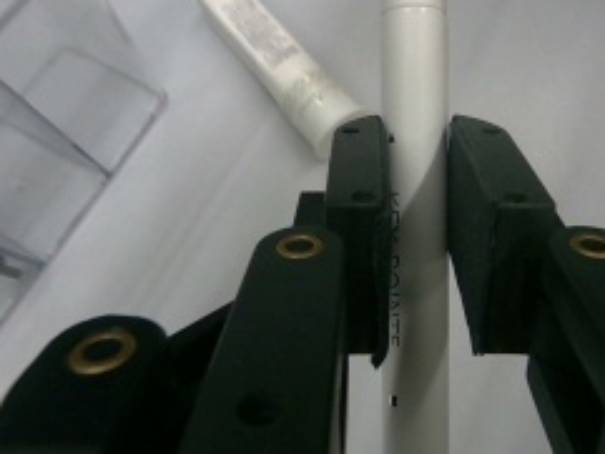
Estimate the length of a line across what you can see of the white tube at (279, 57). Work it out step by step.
Physical size: about 2.0 cm
Opposite edges: (258, 78), (295, 43)
Size in pixels = sqrt((295 - 258)^2 + (78 - 43)^2) = 51 px
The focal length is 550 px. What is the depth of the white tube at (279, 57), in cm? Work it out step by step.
Distance = focal length * physical size / size in pixels = 550 * 2.0 / 51 = 21.6 cm
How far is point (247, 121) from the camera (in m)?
0.227
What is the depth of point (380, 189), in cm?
7.5
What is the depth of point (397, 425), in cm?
9.5
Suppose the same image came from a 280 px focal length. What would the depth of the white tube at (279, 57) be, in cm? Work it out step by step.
Distance = focal length * physical size / size in pixels = 280 * 2.0 / 51 = 11.0 cm
